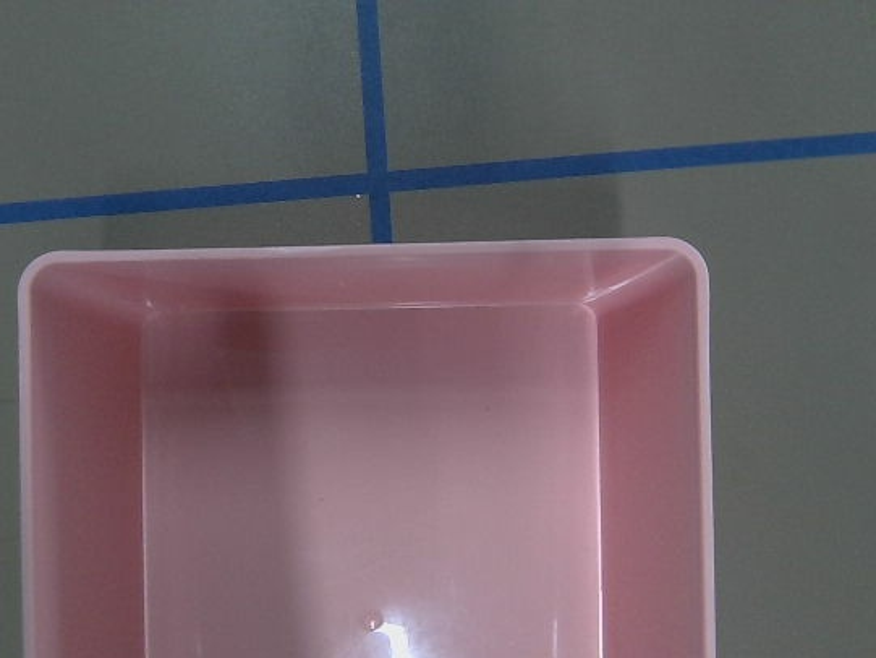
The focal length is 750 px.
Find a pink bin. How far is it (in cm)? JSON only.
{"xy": [368, 503], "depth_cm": 36.5}
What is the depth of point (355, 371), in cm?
36.6
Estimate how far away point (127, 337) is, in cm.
35.2
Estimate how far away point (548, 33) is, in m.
0.366
